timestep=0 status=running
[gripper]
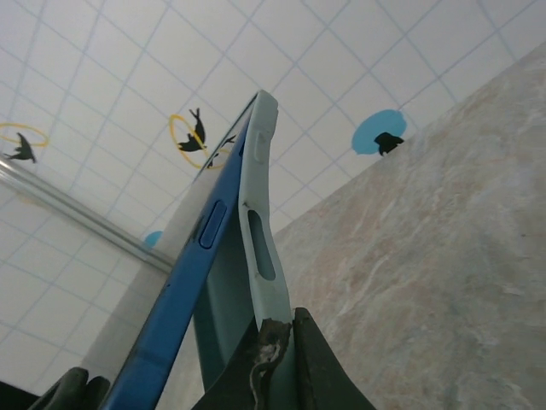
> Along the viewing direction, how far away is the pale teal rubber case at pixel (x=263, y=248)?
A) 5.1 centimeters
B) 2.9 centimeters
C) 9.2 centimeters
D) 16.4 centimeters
C) 9.2 centimeters
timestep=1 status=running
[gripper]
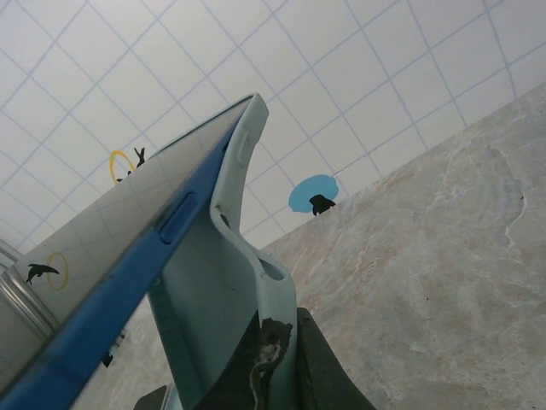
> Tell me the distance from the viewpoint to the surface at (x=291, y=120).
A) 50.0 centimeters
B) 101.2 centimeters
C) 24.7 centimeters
A) 50.0 centimeters
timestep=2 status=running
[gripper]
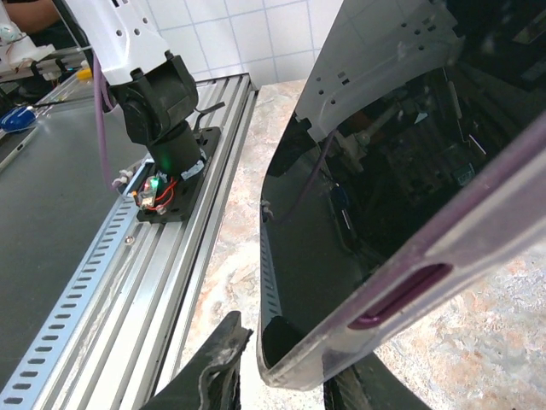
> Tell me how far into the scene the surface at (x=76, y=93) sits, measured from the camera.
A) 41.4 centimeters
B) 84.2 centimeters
B) 84.2 centimeters
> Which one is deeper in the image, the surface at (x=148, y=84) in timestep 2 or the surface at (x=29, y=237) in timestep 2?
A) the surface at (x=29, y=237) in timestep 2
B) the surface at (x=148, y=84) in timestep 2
A) the surface at (x=29, y=237) in timestep 2
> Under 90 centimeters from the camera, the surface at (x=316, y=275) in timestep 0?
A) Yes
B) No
A) Yes
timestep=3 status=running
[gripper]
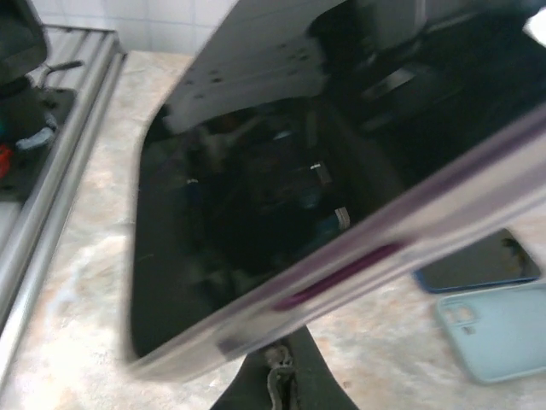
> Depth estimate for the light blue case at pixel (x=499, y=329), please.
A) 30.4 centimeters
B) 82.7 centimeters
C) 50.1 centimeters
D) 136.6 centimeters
A) 30.4 centimeters
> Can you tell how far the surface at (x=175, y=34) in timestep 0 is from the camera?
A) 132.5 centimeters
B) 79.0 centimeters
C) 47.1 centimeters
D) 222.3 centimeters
C) 47.1 centimeters
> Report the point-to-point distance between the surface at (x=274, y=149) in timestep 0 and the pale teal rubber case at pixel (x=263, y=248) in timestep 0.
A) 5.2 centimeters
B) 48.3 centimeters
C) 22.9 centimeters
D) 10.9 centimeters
B) 48.3 centimeters
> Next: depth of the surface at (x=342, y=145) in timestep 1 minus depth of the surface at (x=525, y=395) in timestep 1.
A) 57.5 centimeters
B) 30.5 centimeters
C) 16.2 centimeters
B) 30.5 centimeters
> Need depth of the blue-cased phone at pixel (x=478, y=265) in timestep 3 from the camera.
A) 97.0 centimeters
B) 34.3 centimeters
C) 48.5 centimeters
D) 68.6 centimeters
B) 34.3 centimeters
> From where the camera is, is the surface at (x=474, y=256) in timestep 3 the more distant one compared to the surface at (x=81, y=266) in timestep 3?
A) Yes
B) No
A) Yes
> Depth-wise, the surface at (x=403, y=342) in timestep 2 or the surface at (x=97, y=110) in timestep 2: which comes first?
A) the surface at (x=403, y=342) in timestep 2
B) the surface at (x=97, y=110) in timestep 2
A) the surface at (x=403, y=342) in timestep 2
